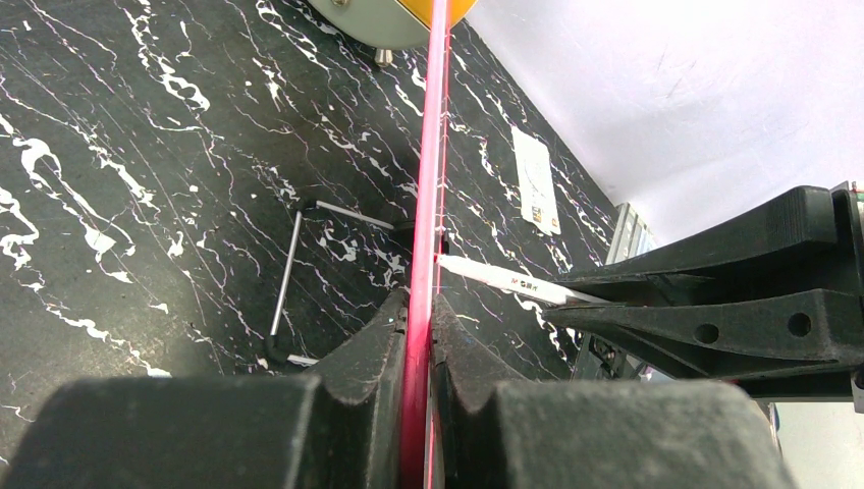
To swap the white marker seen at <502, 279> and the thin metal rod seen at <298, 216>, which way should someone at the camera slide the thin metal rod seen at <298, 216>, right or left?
Right.
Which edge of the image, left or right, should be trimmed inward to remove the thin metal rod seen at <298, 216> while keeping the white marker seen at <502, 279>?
Left.
